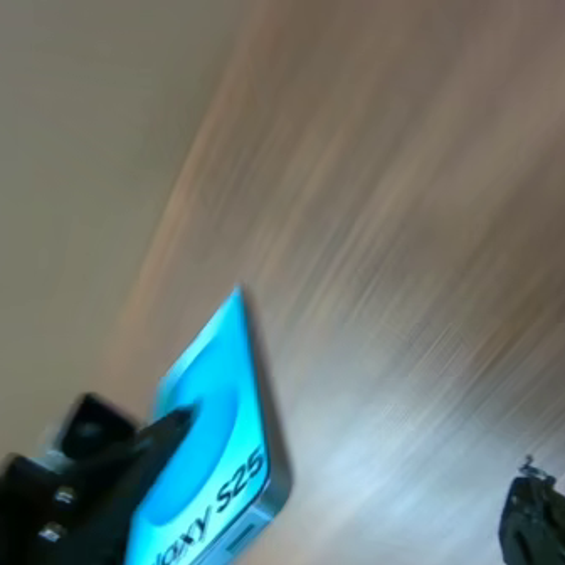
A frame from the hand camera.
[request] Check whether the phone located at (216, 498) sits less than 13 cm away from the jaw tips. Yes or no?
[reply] yes
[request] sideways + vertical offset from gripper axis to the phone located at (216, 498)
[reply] left: 0.7 cm; down: 4.5 cm
